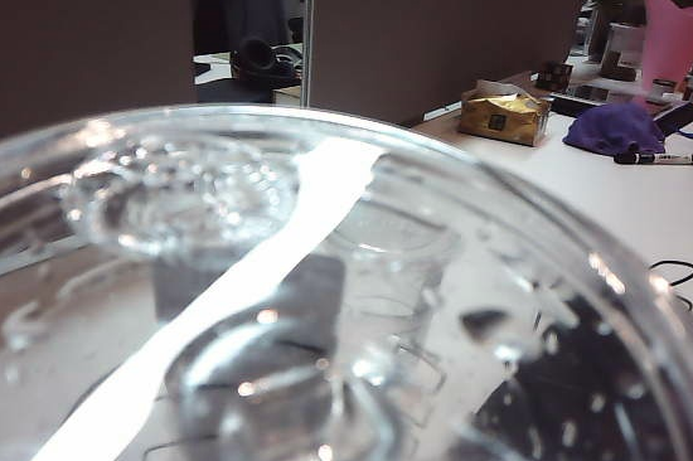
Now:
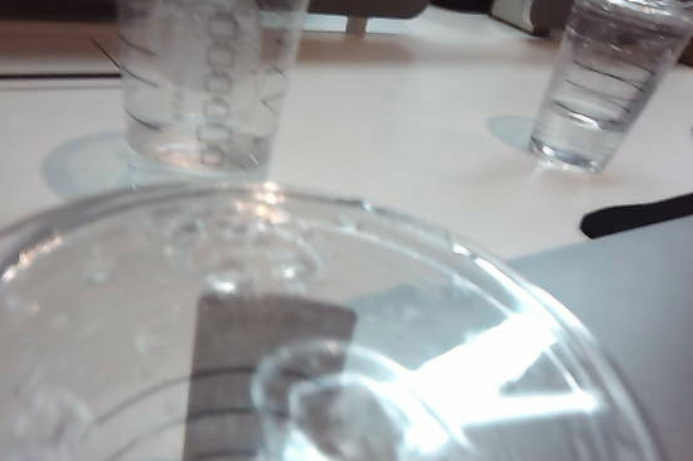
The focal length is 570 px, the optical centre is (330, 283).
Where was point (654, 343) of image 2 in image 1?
out of view
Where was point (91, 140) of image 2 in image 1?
out of view
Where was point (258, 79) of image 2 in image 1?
out of view
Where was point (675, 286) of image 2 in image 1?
out of view
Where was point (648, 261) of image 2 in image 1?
out of view
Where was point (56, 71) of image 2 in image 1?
out of view
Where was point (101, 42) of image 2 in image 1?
out of view
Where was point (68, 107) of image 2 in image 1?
out of view
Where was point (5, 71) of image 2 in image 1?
out of view
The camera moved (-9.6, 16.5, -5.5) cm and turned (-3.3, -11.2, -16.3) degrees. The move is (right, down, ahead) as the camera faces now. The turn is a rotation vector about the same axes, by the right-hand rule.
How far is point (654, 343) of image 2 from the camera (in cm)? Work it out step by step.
Match in image 1: out of view, so can't triangulate
Estimated depth: about 24.7 cm
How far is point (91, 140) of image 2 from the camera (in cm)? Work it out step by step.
Match in image 1: out of view, so can't triangulate
Estimated depth: about 34.4 cm
